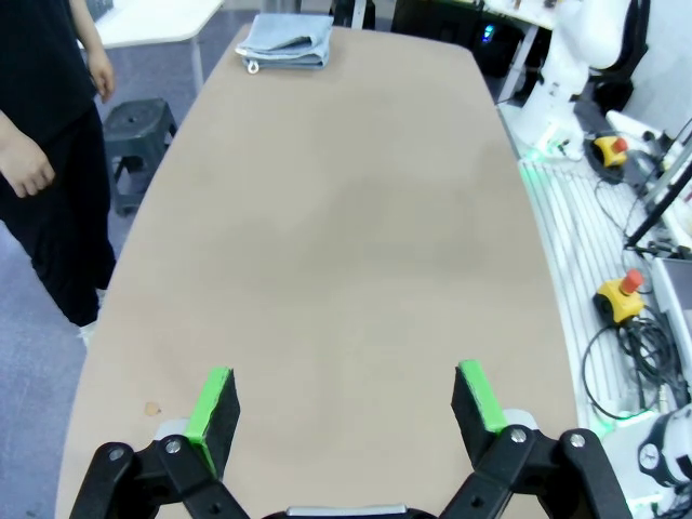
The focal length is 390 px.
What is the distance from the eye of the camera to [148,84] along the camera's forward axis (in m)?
2.15

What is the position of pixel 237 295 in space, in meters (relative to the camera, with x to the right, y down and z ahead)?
(-0.127, 0.034, 0.451)

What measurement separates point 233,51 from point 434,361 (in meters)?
0.78

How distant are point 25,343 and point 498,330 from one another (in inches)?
66.08

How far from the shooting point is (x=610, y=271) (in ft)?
2.37

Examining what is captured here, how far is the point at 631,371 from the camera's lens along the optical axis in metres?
0.60

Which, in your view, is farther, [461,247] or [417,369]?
[461,247]

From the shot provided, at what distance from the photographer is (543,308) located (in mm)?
484

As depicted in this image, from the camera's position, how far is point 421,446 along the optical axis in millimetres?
377

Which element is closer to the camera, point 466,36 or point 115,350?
point 115,350

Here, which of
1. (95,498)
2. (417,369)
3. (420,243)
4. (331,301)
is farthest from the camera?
(420,243)

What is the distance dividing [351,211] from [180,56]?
2.62m

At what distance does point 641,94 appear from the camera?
209.0 centimetres

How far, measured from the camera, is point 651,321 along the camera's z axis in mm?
636

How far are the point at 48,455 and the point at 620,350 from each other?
171.7cm

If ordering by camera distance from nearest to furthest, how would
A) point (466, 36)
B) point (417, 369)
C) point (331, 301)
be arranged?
1. point (417, 369)
2. point (331, 301)
3. point (466, 36)

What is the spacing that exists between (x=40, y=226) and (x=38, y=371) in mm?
841

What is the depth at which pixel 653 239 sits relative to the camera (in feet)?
2.55

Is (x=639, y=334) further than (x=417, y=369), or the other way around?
(x=639, y=334)

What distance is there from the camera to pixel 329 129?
63.4cm

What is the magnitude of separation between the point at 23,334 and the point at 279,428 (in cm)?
151.8

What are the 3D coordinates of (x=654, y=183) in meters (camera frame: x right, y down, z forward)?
(0.900, -0.243, 0.865)

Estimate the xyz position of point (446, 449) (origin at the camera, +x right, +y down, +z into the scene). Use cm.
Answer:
(10.8, 19.4, 37.7)
